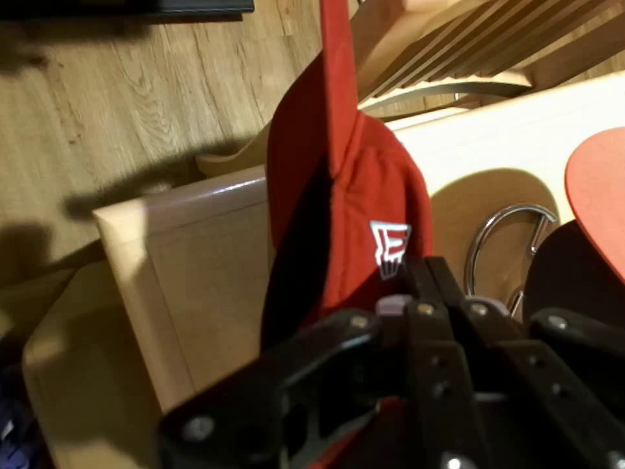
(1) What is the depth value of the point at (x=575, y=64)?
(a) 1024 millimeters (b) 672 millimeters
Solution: b
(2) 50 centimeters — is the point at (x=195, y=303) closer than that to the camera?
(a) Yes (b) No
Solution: a
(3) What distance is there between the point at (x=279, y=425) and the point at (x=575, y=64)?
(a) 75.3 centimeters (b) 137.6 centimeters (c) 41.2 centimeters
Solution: a
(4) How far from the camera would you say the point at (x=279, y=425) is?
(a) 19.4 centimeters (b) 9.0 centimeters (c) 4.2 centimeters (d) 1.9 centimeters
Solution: b
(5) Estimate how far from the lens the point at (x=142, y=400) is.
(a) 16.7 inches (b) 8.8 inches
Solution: a
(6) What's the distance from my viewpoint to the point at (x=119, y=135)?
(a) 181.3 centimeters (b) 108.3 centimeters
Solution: b
